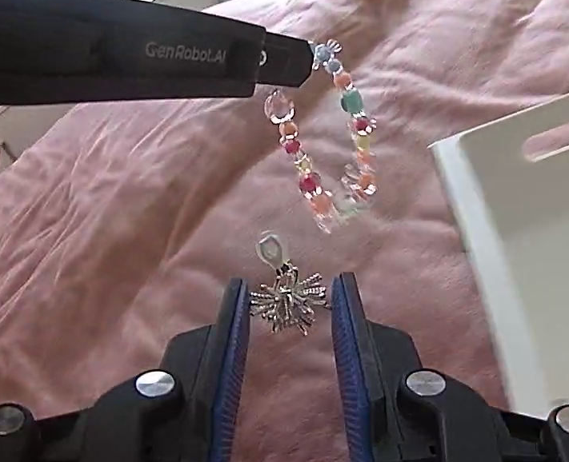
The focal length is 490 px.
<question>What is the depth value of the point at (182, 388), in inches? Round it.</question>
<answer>3 in.</answer>
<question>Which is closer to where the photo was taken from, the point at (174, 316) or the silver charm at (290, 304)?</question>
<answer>The silver charm at (290, 304).</answer>
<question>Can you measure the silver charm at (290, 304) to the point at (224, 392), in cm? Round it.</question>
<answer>4 cm.</answer>
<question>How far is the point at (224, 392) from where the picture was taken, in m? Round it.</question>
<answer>0.09 m.</answer>
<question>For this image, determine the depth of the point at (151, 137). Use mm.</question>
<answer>729 mm.</answer>
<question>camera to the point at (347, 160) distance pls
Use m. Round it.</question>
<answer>0.44 m.</answer>
